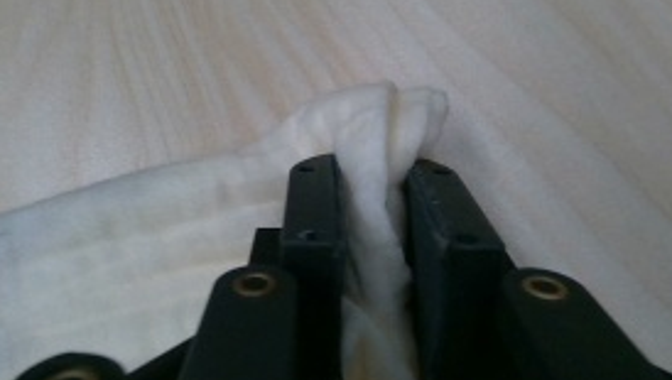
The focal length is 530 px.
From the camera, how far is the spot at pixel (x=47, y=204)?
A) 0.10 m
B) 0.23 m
A) 0.10 m

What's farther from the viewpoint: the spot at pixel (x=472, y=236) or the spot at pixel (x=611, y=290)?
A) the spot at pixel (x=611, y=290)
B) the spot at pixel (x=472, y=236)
A) the spot at pixel (x=611, y=290)

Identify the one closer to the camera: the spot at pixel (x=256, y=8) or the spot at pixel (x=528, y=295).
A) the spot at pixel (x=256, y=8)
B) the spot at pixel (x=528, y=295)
B) the spot at pixel (x=528, y=295)

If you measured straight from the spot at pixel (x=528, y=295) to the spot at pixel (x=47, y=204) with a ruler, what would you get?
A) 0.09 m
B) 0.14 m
A) 0.09 m

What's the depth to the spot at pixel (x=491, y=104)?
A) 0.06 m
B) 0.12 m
B) 0.12 m

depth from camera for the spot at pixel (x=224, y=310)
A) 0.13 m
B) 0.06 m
B) 0.06 m

